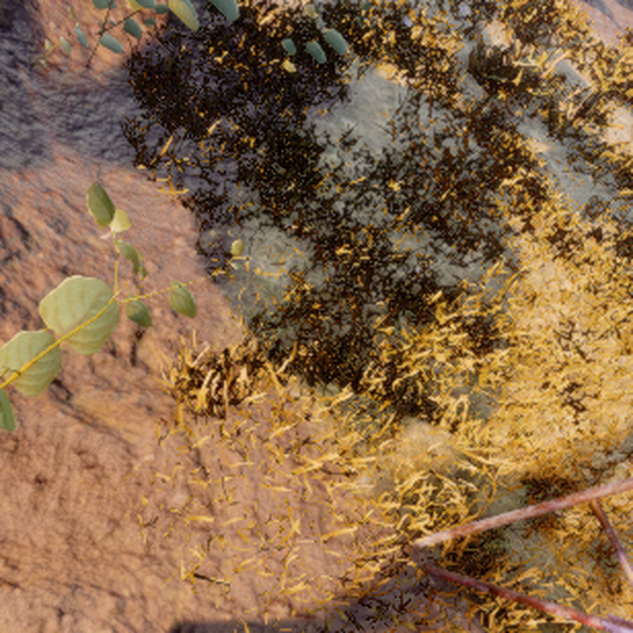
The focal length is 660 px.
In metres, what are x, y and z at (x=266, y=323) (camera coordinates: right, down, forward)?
(-0.57, 0.10, 7.97)

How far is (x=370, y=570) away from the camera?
5437 millimetres

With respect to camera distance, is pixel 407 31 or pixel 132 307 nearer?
pixel 132 307

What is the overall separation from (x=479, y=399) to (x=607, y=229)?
5.13 metres

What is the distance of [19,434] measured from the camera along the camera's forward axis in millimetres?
5662

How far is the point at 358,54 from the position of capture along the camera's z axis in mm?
11797

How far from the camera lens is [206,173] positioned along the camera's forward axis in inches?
353

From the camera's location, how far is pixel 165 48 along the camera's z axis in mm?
9892

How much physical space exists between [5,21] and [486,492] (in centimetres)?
827

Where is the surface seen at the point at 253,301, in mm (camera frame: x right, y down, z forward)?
(-731, -170, 8096)

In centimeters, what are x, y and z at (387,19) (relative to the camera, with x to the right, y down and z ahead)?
(142, -569, 1284)

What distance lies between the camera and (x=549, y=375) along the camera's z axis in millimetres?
8894

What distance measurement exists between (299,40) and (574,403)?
714 centimetres

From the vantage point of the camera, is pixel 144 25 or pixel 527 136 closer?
pixel 144 25

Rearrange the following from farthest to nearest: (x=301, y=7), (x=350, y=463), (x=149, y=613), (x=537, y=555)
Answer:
(x=301, y=7) → (x=537, y=555) → (x=350, y=463) → (x=149, y=613)

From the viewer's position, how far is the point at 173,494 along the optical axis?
217 inches

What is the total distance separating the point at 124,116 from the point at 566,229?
22.4 ft

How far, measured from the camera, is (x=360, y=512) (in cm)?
600

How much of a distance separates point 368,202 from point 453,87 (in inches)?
170

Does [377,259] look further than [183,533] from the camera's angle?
Yes

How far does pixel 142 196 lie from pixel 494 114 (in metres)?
7.42

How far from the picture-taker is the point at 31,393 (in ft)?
14.0

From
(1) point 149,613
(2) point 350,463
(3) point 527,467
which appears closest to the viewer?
(1) point 149,613
